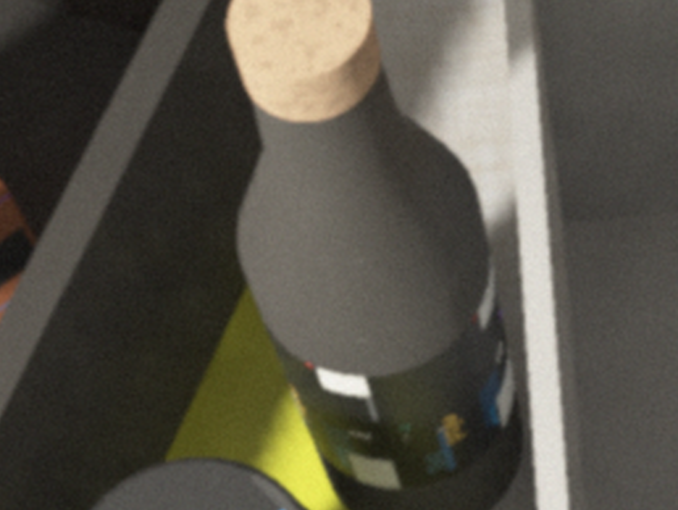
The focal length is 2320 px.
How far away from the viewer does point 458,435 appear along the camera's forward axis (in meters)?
0.61

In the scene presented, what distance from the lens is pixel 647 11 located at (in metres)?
0.60

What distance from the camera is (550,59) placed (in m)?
0.62

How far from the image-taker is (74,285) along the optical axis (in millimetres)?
592
